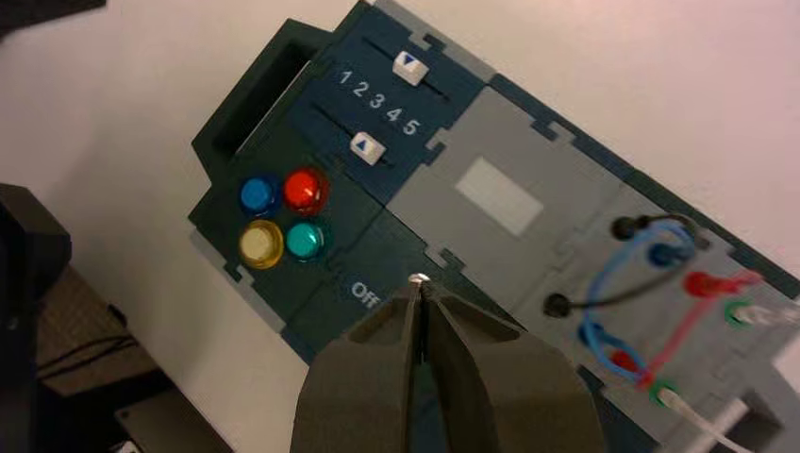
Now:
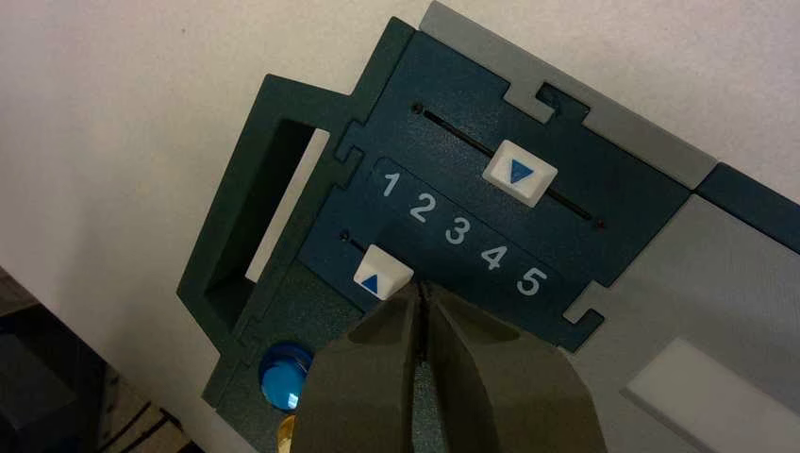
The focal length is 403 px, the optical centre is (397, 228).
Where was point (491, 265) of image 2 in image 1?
[392, 118]
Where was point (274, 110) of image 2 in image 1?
[287, 37]
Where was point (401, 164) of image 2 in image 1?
[353, 66]
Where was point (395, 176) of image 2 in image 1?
[349, 73]
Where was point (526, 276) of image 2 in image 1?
[409, 124]
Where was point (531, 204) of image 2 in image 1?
[413, 80]
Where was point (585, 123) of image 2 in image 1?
[443, 52]
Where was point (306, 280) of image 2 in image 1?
[284, 131]
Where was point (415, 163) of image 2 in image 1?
[360, 66]
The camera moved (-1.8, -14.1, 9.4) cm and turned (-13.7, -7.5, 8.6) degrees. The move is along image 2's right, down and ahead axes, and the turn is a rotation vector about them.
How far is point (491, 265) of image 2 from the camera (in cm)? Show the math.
Match in image 1: (392, 118)
Lens distortion: small
Without the rotation = (392, 118) rotated by (13.7, 7.5, -8.6) degrees = (421, 2)
Shift in y = 2 - 265 = -263 px
Pixels from centre = 2 - 228 = -226 px
Depth = (focal length * move down - pixels from centre * move ahead) / shift = (403 * (-14.1) - (-226) * 9.4) / (-263) = (-5682.3 - (-2124.4)) / (-263) = -3557.9 / (-263) = 13.5 cm
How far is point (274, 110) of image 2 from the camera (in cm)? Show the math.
Match in image 1: (287, 37)
Lens distortion: small
Without the rotation = (287, 37) rotated by (13.7, 7.5, -8.6) degrees = (292, -71)
Shift in y = -71 - 110 = -181 px
Pixels from centre = -71 - 228 = -299 px
Depth = (focal length * move down - pixels from centre * move ahead) / shift = (403 * (-14.1) - (-299) * 9.4) / (-181) = (-5682.3 - (-2810.6)) / (-181) = -2871.7 / (-181) = 15.9 cm
